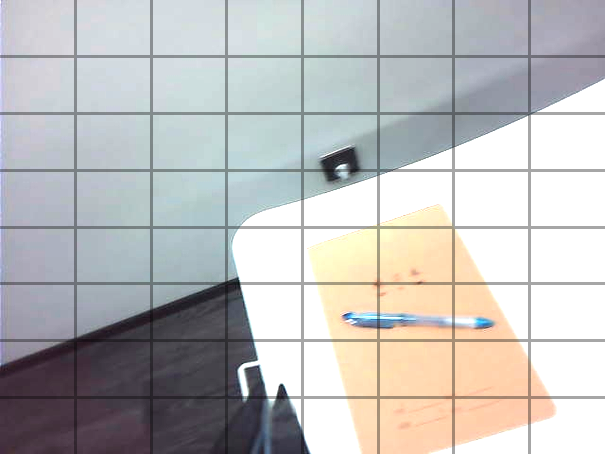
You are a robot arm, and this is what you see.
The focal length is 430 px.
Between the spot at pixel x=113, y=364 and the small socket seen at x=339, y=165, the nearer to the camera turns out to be the small socket seen at x=339, y=165.
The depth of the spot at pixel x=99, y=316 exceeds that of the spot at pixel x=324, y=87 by 43.9 cm.
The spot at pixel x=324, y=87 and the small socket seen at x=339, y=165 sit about 23.1 cm from each other.
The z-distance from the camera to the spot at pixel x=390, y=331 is 45.2 cm.
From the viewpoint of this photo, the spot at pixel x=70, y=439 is 124.0 cm away.
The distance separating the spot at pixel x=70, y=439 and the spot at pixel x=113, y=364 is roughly 22.7 cm.
